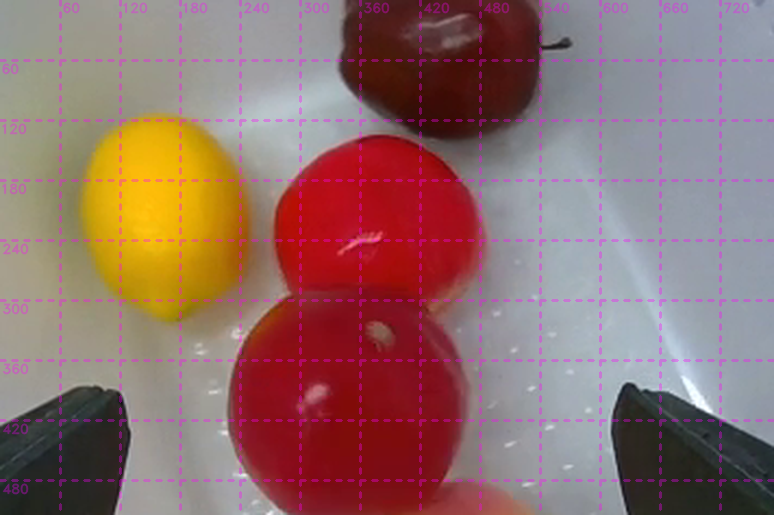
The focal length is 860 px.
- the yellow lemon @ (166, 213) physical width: 6.5 centimetres
